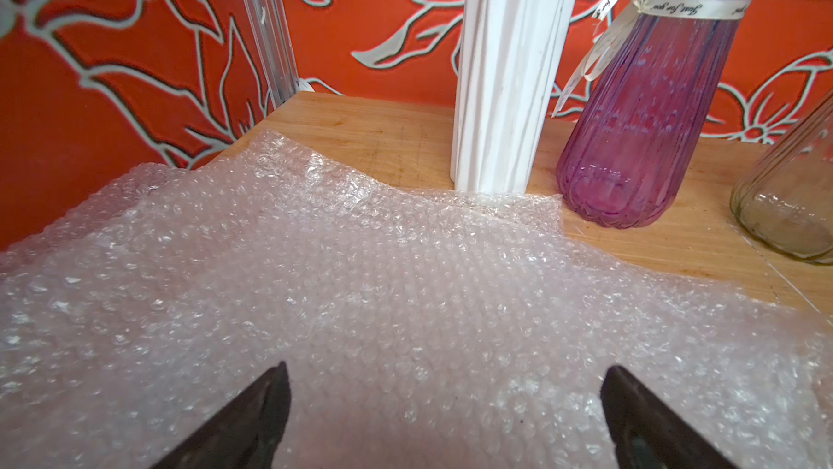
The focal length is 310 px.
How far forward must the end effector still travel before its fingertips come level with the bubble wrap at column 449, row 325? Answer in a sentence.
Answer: The axial distance from the jaws to the bubble wrap at column 449, row 325 is 75 mm.
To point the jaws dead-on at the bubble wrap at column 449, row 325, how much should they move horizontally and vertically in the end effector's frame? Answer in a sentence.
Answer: The sideways and vertical offset from the gripper's axis to the bubble wrap at column 449, row 325 is 2 mm right and 57 mm down.
